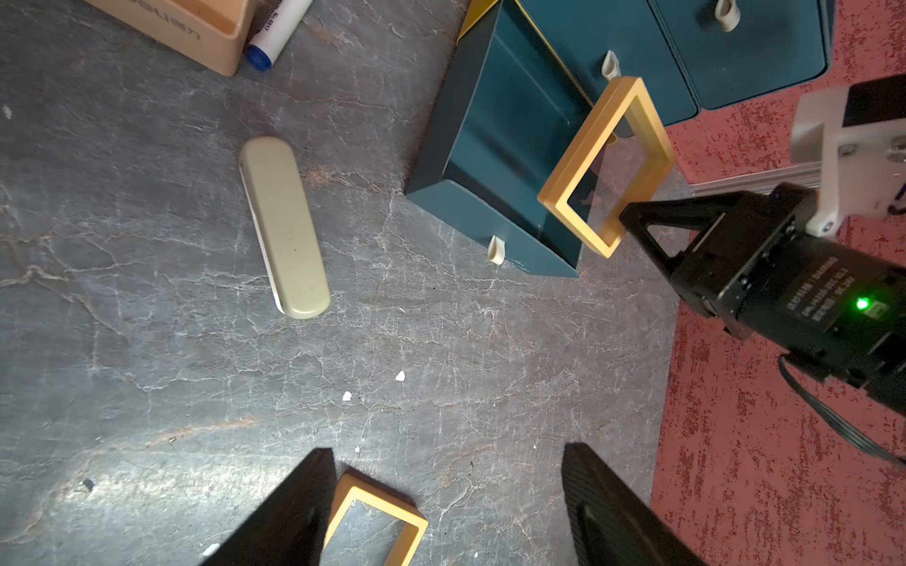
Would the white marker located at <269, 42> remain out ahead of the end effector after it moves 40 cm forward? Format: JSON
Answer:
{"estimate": false}
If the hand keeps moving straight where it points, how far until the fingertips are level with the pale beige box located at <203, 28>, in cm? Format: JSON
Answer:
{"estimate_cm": 13.8}
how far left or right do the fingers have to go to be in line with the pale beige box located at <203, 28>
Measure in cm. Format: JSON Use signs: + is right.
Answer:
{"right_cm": -12.7}
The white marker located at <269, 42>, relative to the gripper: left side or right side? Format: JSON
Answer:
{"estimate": "left"}
